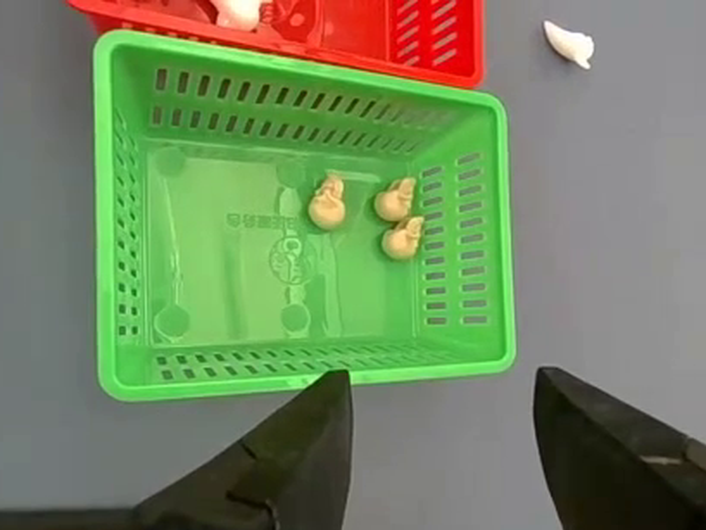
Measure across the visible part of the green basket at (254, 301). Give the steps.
Real span ≈ 15.1 cm
Edge pixels: (98, 216), (509, 212)
Apparent span = √((509 − 98)² + (216 − 212)²) = 411 px
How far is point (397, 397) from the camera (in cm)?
26.9
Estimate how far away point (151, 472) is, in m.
0.220
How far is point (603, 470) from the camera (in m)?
0.079
